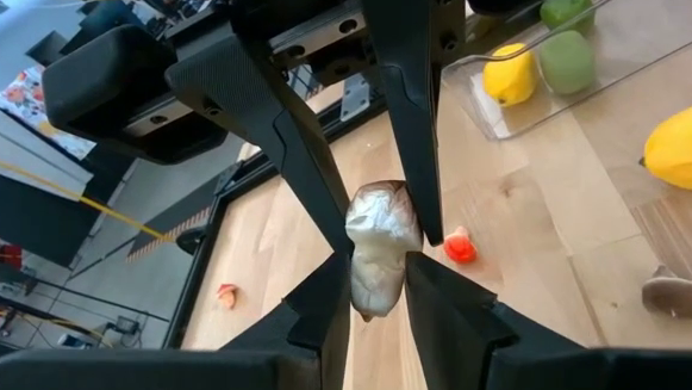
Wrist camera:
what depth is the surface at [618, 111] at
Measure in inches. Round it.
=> About 12 in.
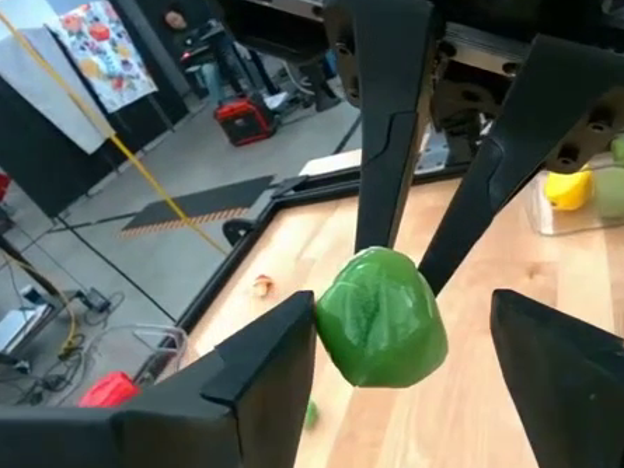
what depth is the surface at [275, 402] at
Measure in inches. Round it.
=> About 3 in.
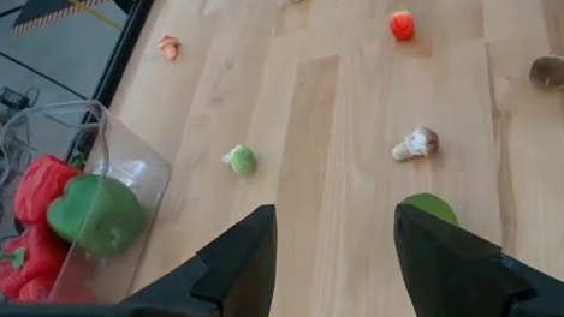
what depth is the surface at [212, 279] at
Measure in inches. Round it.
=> About 3 in.
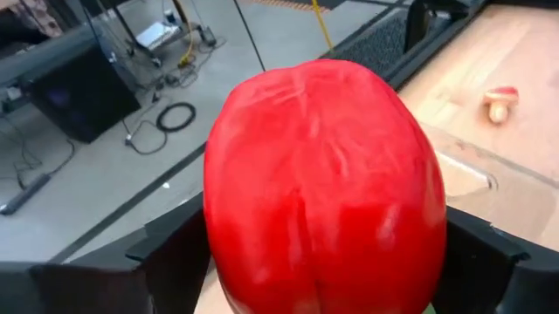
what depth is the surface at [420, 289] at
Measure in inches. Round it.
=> About 3 in.
